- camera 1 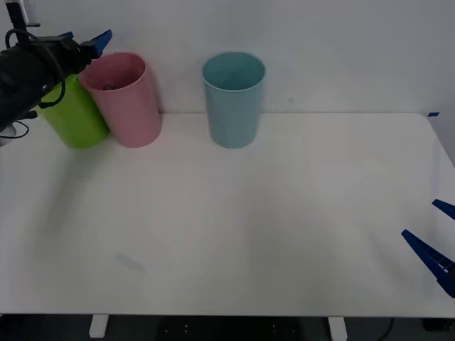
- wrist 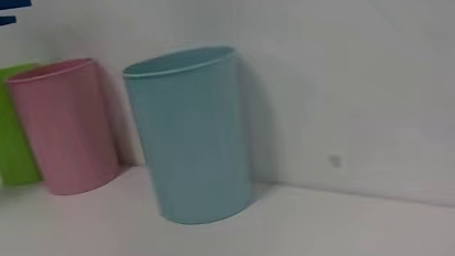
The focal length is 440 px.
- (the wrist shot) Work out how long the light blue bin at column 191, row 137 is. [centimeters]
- 25.4cm
